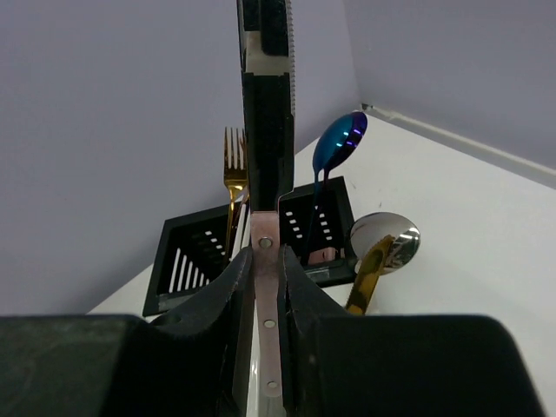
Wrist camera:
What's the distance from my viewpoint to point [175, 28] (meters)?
0.402
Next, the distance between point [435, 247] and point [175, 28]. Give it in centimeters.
39.5
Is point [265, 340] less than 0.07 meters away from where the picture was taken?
No.
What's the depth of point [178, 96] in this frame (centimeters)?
44.2
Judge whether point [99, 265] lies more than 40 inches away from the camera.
No.
